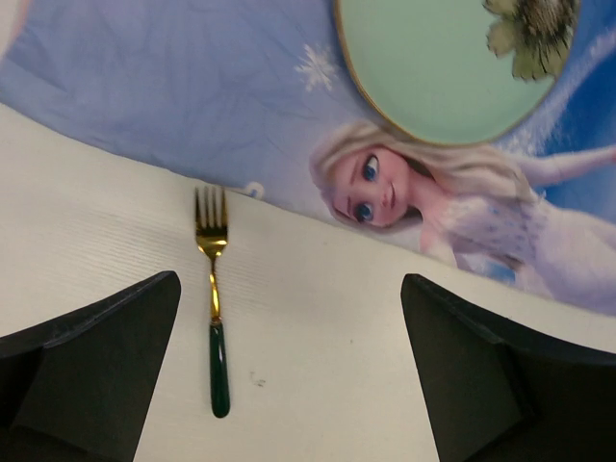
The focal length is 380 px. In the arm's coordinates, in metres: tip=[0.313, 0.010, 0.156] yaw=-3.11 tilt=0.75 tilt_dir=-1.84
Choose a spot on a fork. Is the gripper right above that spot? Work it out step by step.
Fork: at (210, 226)
Spot straight below the gripper: (248, 227)
Error right in the image ≈ -0.028 m
Error up in the image ≈ 0.002 m
Image right, in the arm's axes = (cos(yaw), sin(yaw)) = (cos(-3.11), sin(-3.11)) = (-1.000, -0.032)
Image up, in the arm's axes = (-sin(yaw), cos(yaw)) = (0.032, -1.000)
Move = error right × image right + error up × image up = -0.028 × (-1.000, -0.032) + 0.002 × (0.032, -1.000) = (0.028, -0.001) m
New position = tip + move = (0.313, 0.010) + (0.028, -0.001) = (0.341, 0.009) m
Distance to move = √(0.028² + (-0.001)²) = 0.028 m
Lined up (within 0.02 m)? 0.028 ≥ 0.02, so no
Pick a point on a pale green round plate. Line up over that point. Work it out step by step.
Pale green round plate: at (424, 63)
Spot straight below the gripper: (248, 227)
Error right in the image ≈ 0.136 m
Error up in the image ≈ 0.125 m
Image right, in the arm's axes = (cos(yaw), sin(yaw)) = (cos(-3.11), sin(-3.11)) = (-1.000, -0.032)
Image up, in the arm's axes = (-sin(yaw), cos(yaw)) = (0.032, -1.000)
Move = error right × image right + error up × image up = 0.136 × (-1.000, -0.032) + 0.125 × (0.032, -1.000) = (-0.132, -0.129) m
New position = tip + move = (0.313, 0.010) + (-0.132, -0.129) = (0.181, -0.119) m
Distance to move = √((-0.132)² + (-0.129)²) = 0.185 m
Already lined up (within 0.02 m)? 0.185 ≥ 0.02, so no
